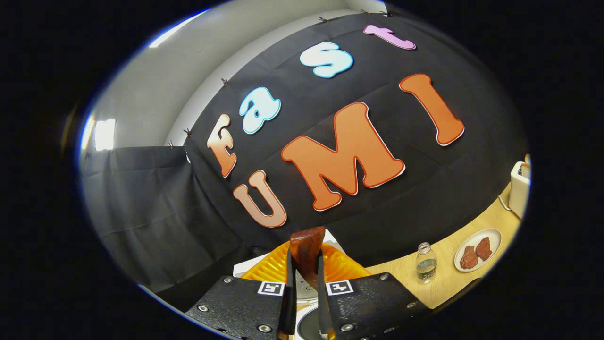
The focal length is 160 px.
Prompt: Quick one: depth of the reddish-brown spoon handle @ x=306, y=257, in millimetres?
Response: 95 millimetres.

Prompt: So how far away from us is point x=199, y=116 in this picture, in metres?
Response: 0.784 metres.

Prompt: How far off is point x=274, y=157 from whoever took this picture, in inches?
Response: 22.8 inches.

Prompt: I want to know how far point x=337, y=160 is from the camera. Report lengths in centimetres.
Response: 47.8 centimetres.

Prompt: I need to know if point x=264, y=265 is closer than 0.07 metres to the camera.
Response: Nope.

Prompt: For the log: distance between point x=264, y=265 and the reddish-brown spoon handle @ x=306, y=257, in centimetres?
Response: 3.1 centimetres.

